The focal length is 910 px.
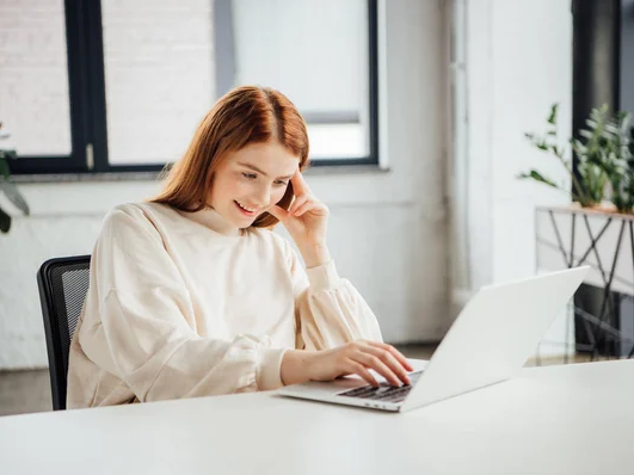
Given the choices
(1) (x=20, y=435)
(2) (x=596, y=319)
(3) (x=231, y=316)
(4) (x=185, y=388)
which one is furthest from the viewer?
(2) (x=596, y=319)

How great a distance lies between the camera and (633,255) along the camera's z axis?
9.84 ft

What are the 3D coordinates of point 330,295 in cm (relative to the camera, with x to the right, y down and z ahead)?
(3, 11, 174)

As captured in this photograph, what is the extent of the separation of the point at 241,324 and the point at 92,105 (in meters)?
2.95

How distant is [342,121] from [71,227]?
145 centimetres

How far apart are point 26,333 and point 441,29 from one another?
98.9 inches

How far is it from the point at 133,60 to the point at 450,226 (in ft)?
5.82

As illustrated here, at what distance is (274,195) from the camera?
1.68 m

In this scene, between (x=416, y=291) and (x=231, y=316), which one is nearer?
(x=231, y=316)

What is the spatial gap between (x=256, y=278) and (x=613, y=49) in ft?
8.81

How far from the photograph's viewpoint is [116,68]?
438 centimetres

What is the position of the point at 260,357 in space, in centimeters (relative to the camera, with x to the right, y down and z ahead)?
(-9, 19, 142)

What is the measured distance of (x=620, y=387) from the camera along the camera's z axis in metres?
1.35

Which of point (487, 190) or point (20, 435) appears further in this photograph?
point (487, 190)

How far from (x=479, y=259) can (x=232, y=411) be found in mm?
3351

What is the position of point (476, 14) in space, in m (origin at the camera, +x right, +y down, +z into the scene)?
(0.76, -1.06, 4.32)

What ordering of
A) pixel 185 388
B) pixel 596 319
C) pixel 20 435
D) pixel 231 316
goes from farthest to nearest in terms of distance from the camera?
pixel 596 319 → pixel 231 316 → pixel 185 388 → pixel 20 435

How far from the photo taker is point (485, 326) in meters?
1.21

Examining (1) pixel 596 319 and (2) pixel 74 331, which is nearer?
(2) pixel 74 331

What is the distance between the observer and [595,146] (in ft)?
11.1

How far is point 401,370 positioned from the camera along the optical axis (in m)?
1.30

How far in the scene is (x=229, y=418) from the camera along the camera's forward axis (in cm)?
118

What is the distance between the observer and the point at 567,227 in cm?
344
